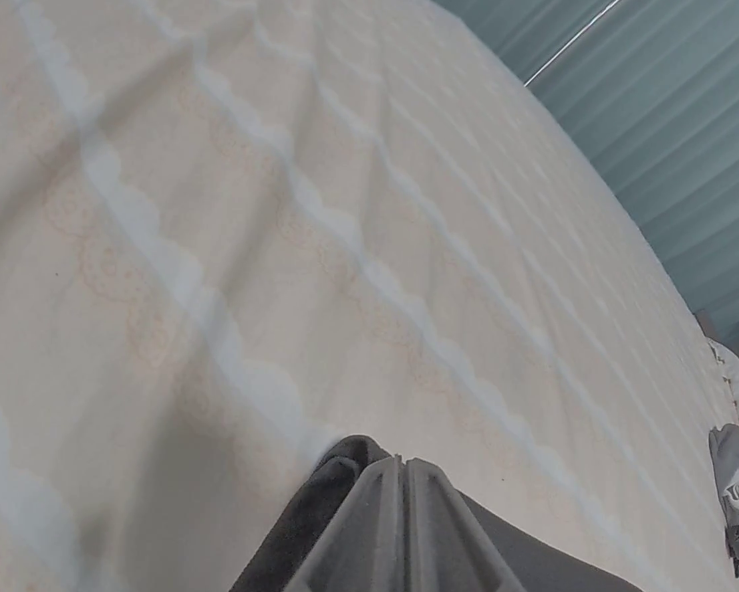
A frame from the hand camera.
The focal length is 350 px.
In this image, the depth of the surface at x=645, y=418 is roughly 0.280 m.
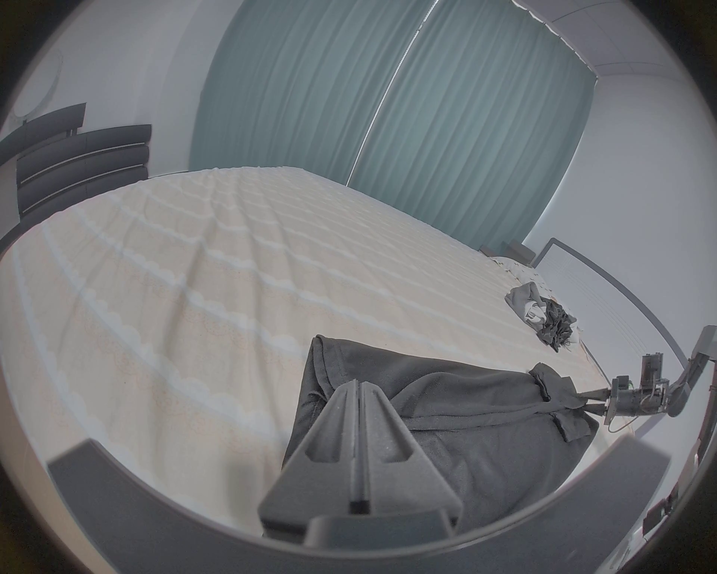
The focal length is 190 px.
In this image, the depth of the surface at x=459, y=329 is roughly 0.323 m.
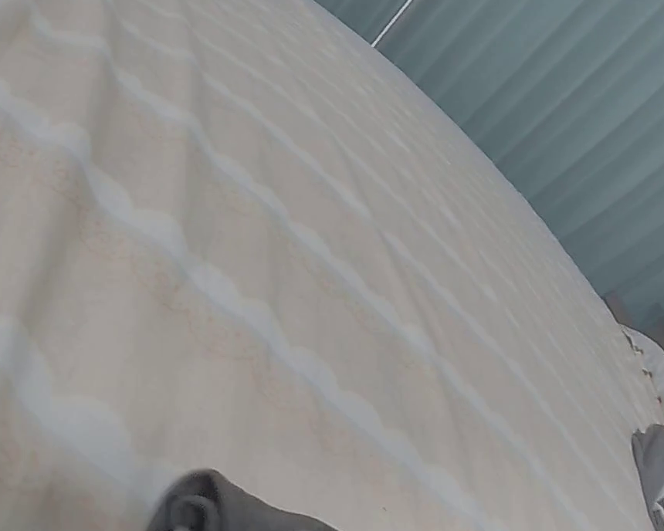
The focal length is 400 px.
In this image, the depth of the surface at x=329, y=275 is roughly 0.213 m.
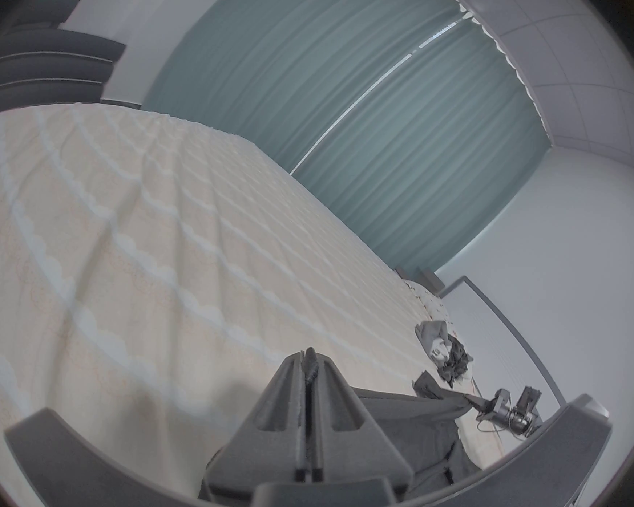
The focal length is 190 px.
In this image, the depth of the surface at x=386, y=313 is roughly 0.549 m.
